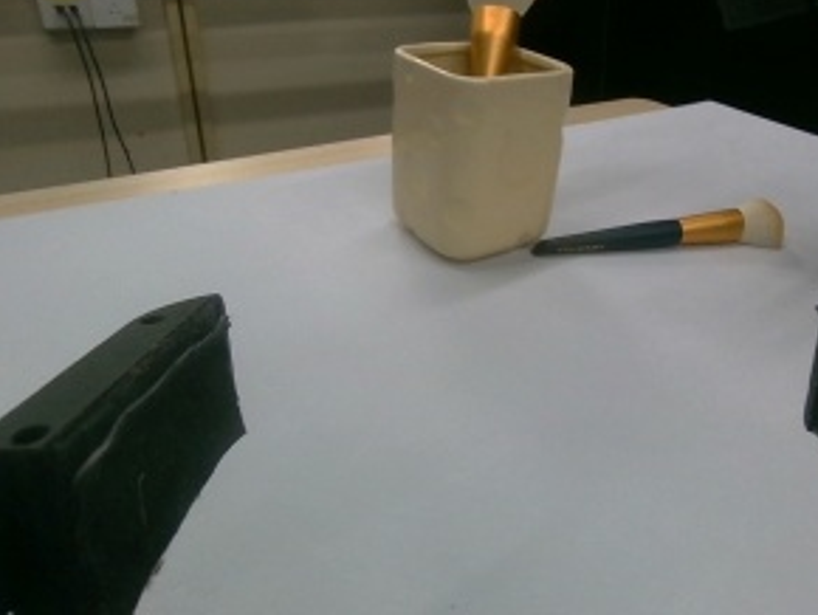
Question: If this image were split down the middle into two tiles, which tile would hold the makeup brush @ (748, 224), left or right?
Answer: right

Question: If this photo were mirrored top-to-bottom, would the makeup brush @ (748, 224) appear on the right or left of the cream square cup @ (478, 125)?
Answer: right

